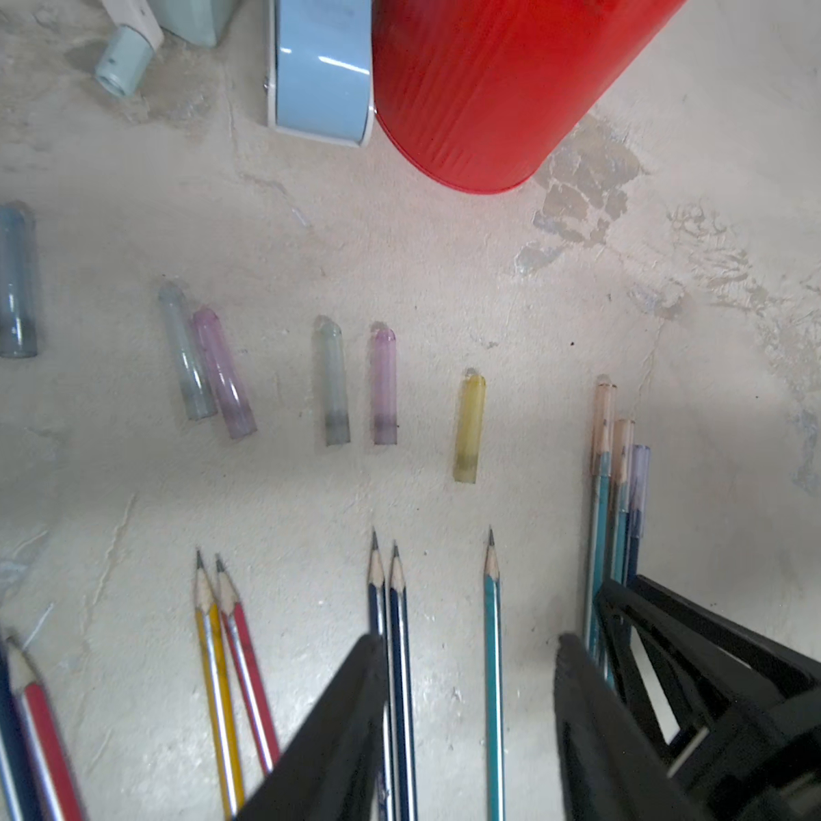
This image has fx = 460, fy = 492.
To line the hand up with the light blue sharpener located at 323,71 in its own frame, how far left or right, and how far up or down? Left 5.5 cm and up 11.2 cm
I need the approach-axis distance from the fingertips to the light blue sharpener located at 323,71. 13.6 cm
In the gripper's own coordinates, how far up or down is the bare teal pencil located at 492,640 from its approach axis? Down 10.2 cm
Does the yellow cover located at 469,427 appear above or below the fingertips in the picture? Above
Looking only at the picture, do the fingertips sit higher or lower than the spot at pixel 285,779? Higher
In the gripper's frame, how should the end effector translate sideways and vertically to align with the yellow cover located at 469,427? Left 0.3 cm and down 2.3 cm
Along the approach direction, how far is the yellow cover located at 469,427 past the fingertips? 12.8 cm
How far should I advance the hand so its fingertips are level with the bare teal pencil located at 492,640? 8.0 cm
